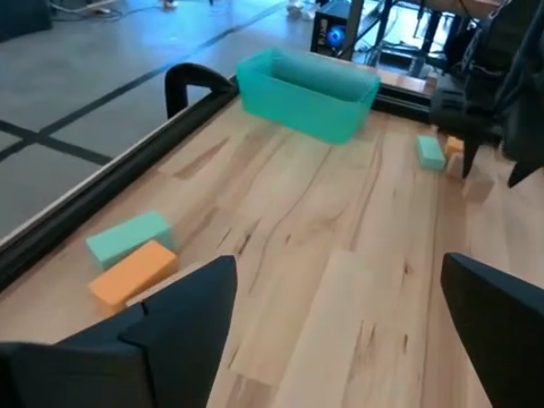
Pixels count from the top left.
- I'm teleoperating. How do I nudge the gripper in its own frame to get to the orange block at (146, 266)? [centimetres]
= left 13.3, down 8.4, forward 15.3
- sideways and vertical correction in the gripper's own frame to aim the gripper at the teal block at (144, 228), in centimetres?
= left 14.8, down 6.7
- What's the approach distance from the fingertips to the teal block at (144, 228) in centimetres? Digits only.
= 19.0
